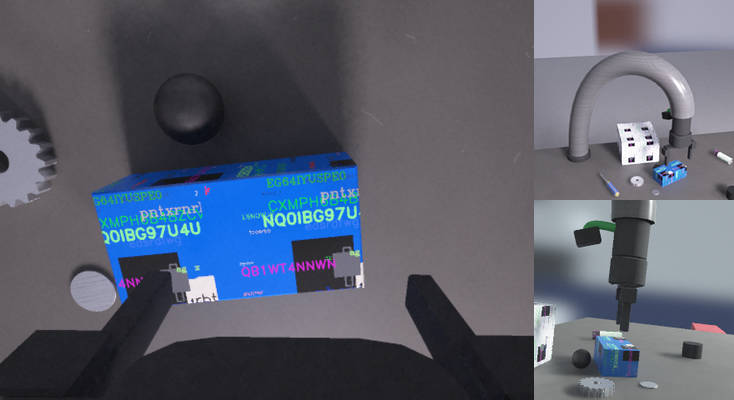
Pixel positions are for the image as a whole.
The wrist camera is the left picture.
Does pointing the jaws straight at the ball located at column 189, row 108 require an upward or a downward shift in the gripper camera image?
up
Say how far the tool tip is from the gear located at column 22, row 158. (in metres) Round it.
0.14
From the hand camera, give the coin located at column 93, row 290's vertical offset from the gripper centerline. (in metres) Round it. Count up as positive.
-0.03
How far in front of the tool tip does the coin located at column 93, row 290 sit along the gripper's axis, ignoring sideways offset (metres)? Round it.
0.06
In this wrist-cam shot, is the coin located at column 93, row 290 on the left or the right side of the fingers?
left
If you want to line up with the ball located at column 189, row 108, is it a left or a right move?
left
